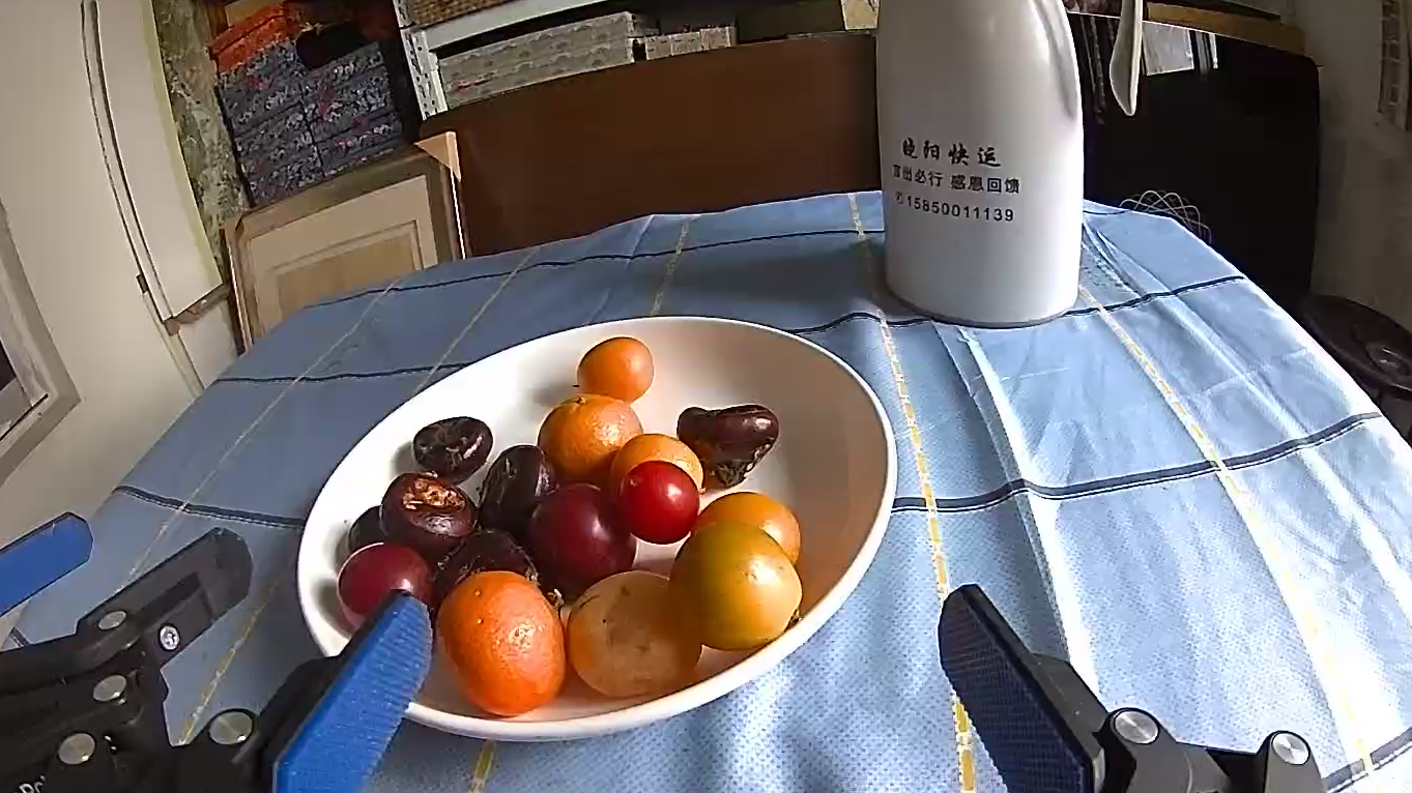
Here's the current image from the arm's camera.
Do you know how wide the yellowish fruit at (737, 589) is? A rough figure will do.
4 cm
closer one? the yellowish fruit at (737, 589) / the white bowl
The yellowish fruit
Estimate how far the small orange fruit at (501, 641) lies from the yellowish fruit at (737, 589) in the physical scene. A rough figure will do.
7 cm
